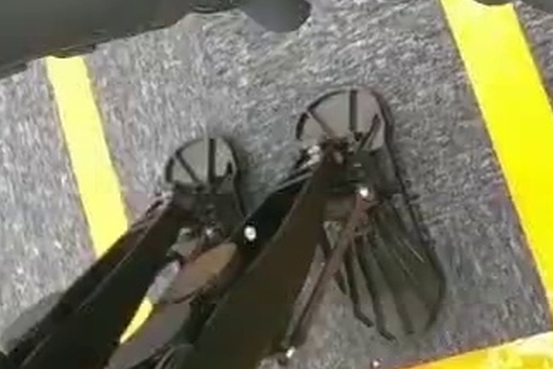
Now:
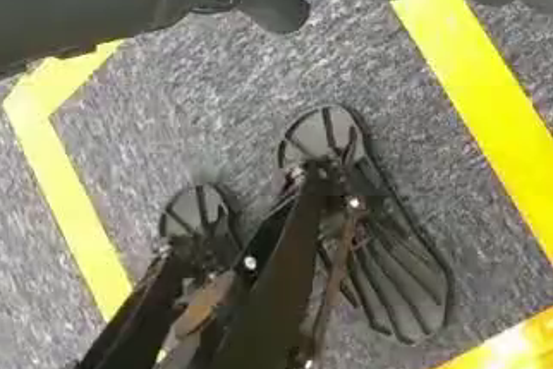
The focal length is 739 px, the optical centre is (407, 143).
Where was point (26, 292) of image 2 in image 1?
[23, 202]
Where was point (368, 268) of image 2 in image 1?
[364, 257]
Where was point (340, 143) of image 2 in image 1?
[362, 128]
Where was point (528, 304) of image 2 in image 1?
[514, 327]
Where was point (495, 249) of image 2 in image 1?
[493, 266]
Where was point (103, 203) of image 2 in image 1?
[115, 132]
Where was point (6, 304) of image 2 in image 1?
[1, 210]
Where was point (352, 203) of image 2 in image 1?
[362, 192]
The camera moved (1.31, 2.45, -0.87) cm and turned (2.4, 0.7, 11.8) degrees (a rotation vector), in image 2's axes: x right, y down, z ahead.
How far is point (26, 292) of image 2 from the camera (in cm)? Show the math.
Match in image 1: (23, 202)
Lens distortion: small
With the camera's turn undone = (23, 202) rotated by (-2.4, -0.7, -11.8) degrees = (33, 313)
Parallax in y = 313 - 292 = 21 px
Pixels from centre = 313 - 143 = 170 px
Depth = (focal length * move down - pixels from centre * move ahead) / parallax = (739 * 2.45 - 170 * (-0.87)) / 21 = (1810.55 - (-147.9)) / 21 = 1958.45 / 21 = 93.3 cm
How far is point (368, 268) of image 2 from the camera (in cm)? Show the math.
Match in image 1: (364, 257)
Lens distortion: small
With the camera's turn undone = (364, 257) rotated by (-2.4, -0.7, -11.8) degrees = (382, 296)
Parallax in y = 296 - 268 = 28 px
Pixels from centre = 296 - 143 = 153 px
Depth = (focal length * move down - pixels from centre * move ahead) / parallax = (739 * 2.45 - 153 * (-0.87)) / 28 = (1810.55 - (-133.11)) / 28 = 1943.66 / 28 = 69.4 cm
